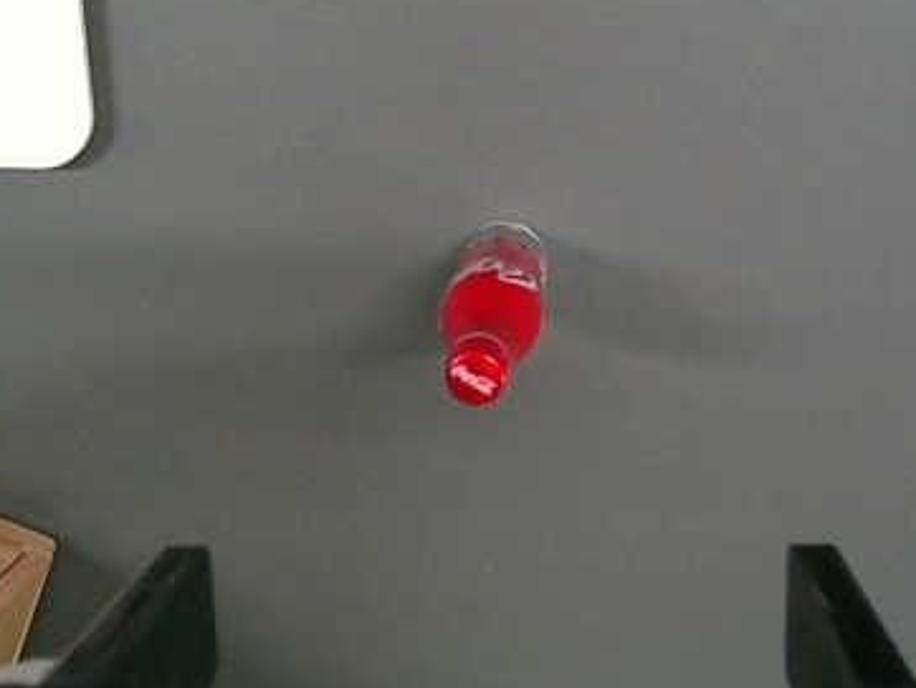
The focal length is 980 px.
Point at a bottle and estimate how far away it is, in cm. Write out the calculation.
Location: (492, 314)
Edges: (442, 309), (540, 317)
Size in the image = √((540 - 442)² + (317 - 309)²) = 98 px
Real size ≈ 4.9 cm
Distance from the camera = focal length × real size / size in the image = 980 × 4.9 / 98 = 49.0 cm
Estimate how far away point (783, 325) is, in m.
0.61
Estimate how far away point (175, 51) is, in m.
0.58
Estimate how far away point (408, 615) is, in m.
0.67
